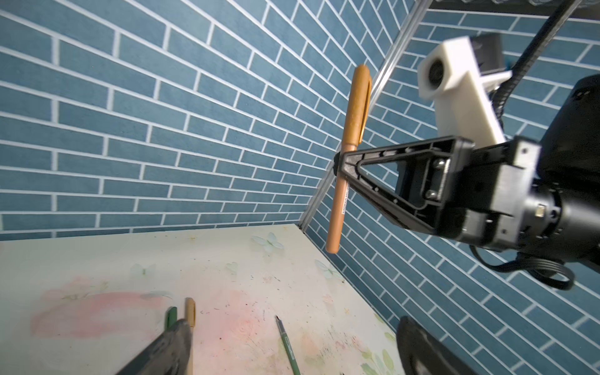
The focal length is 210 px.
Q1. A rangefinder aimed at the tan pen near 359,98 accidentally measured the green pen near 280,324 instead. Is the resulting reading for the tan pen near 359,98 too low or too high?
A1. too high

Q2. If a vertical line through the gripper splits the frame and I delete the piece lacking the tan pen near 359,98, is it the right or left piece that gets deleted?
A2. left

